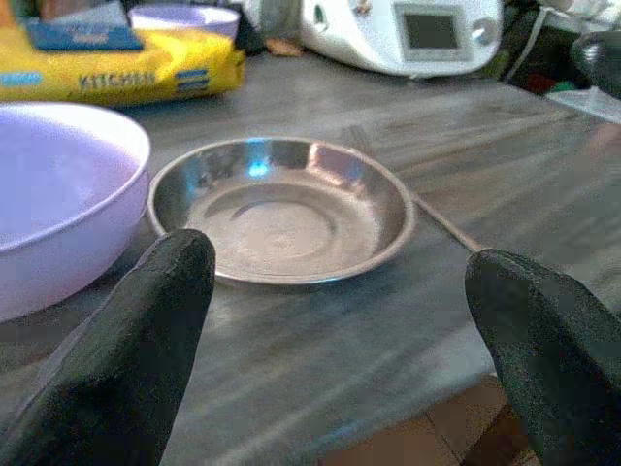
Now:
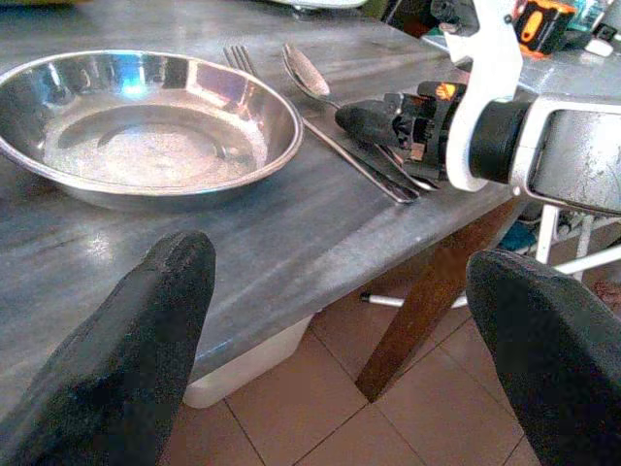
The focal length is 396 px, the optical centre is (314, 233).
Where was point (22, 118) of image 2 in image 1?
[175, 202]
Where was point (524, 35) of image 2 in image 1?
out of view
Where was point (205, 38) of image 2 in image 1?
[325, 114]
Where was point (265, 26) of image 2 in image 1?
[381, 98]
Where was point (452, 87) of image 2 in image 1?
moved
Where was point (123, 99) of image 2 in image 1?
[252, 179]
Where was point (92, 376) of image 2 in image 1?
on the gripper
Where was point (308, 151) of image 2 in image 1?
[419, 230]
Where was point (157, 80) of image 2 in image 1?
[281, 161]
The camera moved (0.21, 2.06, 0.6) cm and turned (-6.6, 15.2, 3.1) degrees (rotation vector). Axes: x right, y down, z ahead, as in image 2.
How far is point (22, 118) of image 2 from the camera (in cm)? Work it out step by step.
In image 1: (175, 202)
Lens distortion: small
Without the rotation = (175, 202) rotated by (6.6, -15.2, -3.1) degrees = (35, 159)
Disparity in y = 159 − 118 = 41 px
Pixels from centre = 159 − 233 = -74 px
Depth = (focal length × move down − pixels from centre × move ahead) ÷ disparity = (396 × 2.06 − (-74) × 0.6) ÷ 41 = (815.76 − (-44.4)) ÷ 41 = 860.16 ÷ 41 = 21.0 cm
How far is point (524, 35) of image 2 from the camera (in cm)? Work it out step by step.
In image 1: out of view, so can't triangulate
Estimated depth ≈ 71.6 cm
